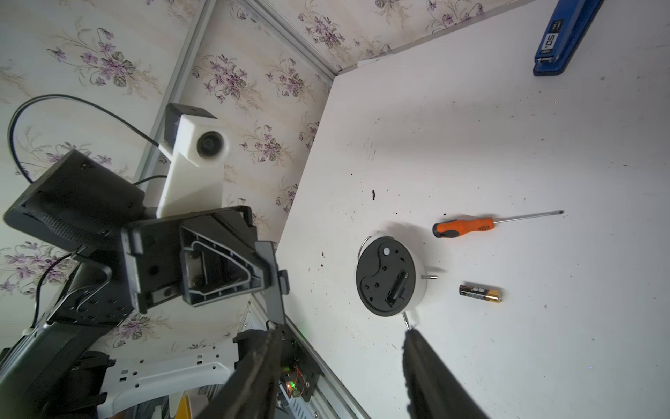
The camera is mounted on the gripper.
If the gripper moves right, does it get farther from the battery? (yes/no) No.
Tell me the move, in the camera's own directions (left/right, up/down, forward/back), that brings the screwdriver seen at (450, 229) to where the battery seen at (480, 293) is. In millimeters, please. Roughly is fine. 25 to the right, 79 down, 34 back
